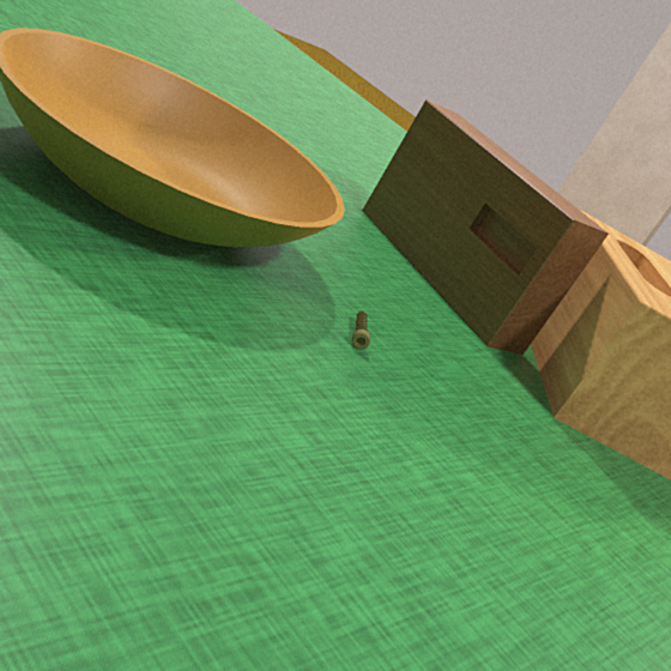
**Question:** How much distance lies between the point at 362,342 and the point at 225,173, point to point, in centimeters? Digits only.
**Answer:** 10.4

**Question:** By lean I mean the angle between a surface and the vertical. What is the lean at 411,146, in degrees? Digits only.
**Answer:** 0

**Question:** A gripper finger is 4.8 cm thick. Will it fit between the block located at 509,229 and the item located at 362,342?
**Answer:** Yes

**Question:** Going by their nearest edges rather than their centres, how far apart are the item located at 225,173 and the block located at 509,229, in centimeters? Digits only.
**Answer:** 7.2

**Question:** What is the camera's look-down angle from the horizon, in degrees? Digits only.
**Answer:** 23

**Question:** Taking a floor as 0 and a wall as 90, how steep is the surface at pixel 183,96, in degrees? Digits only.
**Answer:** 57

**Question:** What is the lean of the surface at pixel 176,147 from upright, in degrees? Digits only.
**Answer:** 61

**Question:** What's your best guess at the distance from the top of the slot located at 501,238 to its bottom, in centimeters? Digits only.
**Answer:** 0.5

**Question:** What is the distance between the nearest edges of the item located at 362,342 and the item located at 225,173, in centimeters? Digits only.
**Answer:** 3.2

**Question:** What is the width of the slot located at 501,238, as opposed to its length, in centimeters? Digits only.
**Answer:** 1.3

